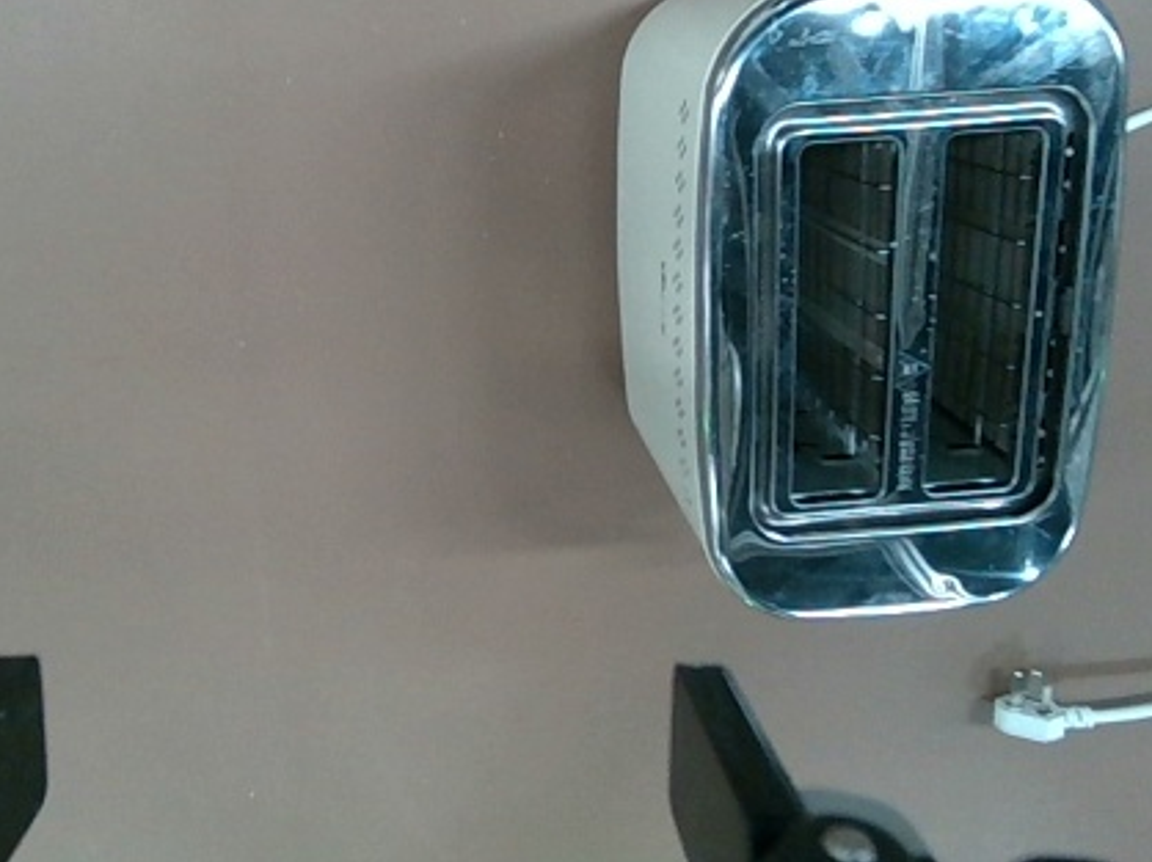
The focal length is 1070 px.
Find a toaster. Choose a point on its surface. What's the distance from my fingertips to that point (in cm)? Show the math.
Where the fingertips would meet: pixel (366, 687), depth: about 16.4 cm
Toaster: pixel (899, 285), depth: about 38.5 cm
Ahead = object depth - fingertip depth = 38.5 - 16.4 = 22.1 cm
Right of the fingertips: about 17.9 cm
Down from the fingertips: about -6.5 cm
Total distance = sqrt(ahead^2 + right^2 + down^2) = sqrt(22.1^2 + 17.9^2 + (-6.5)^2) = 29.2 cm
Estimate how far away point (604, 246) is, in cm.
56.0
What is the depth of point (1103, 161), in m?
0.374
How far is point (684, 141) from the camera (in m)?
0.395
